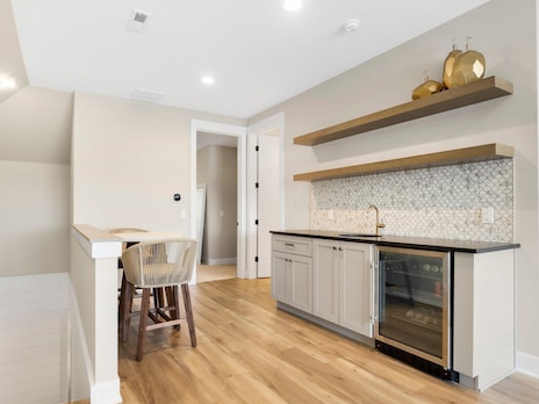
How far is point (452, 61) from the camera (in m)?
2.37
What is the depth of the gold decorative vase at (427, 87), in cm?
253.1
